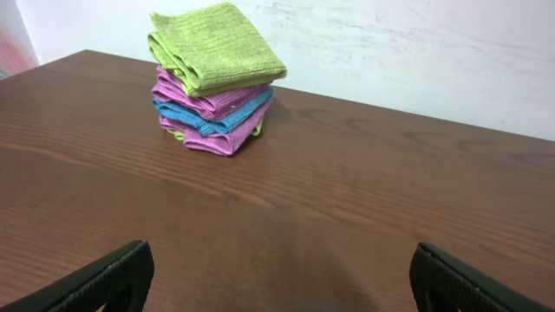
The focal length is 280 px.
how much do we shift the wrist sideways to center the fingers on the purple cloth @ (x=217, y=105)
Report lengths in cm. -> Left by 7.6 cm.
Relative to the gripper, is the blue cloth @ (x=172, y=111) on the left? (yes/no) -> Yes.
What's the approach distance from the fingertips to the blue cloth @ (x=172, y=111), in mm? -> About 289 mm.
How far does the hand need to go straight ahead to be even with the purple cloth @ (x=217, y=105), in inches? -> About 10.3 in.
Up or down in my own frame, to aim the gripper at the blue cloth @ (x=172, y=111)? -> Down.
